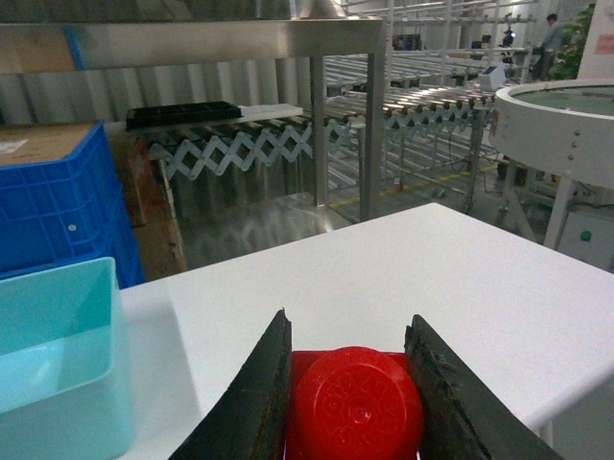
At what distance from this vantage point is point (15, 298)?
1.548ft

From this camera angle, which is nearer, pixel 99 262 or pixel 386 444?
pixel 386 444

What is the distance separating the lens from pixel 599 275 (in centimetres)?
61.2

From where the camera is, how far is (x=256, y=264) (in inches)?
27.01

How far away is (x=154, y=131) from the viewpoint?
1.574 m

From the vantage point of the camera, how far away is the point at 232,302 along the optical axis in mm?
586

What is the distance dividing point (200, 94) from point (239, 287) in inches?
70.79

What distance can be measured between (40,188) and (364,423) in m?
0.645

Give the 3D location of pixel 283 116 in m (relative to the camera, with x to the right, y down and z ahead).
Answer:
(-0.137, -0.592, 1.845)

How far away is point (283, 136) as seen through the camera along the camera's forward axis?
1710mm

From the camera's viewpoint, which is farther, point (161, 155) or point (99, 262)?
point (161, 155)

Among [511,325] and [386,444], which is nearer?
[386,444]

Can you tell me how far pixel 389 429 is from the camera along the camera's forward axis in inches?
2.83

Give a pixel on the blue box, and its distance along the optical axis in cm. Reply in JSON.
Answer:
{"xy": [58, 356], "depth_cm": 48.1}

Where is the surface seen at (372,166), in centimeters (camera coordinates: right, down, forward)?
(18.7, -22.8, 119.3)

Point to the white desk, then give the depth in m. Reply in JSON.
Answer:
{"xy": [384, 278], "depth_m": 0.633}

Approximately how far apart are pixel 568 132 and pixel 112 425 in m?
1.645

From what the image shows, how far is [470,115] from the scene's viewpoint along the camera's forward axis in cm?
227.5

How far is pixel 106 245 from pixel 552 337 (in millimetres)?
704
